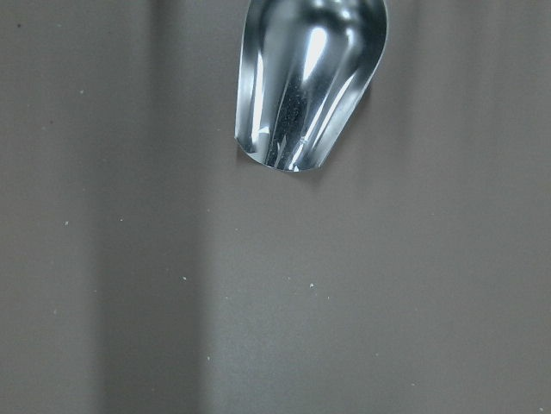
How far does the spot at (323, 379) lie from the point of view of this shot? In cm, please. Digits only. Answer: 33.2
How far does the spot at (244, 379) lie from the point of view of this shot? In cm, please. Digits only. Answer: 33.1
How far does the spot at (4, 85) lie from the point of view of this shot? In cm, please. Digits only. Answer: 30.7
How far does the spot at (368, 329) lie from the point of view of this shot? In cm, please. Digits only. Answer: 32.9
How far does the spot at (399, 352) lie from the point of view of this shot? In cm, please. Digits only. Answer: 33.1
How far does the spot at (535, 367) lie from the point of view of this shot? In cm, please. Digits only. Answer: 33.4
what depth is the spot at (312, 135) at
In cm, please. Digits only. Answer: 29.1
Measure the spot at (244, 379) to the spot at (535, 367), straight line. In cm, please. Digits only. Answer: 24.5
